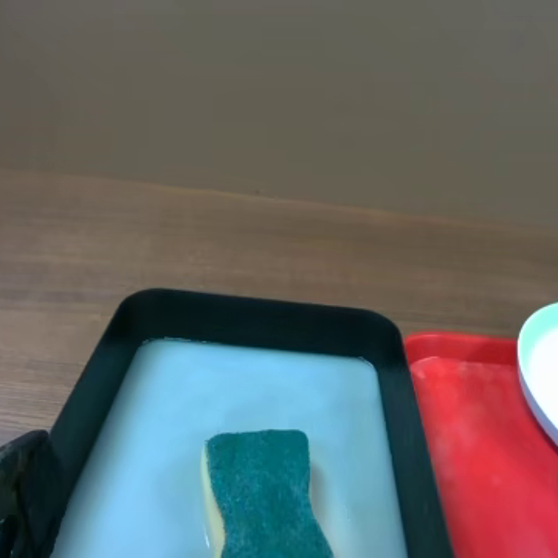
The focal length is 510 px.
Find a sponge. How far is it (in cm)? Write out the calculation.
Location: (254, 462)
Opposite edges: (205, 501), (307, 493)
Size in the image = √((307 − 205)² + (501 − 493)²) = 102 px
Physical size ≈ 4.9 cm
Distance from the camera = focal length × physical size / size in the image = 510 × 4.9 / 102 = 24.5 cm
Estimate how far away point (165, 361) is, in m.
0.340
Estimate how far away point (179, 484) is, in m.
0.265
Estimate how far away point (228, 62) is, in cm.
52.3
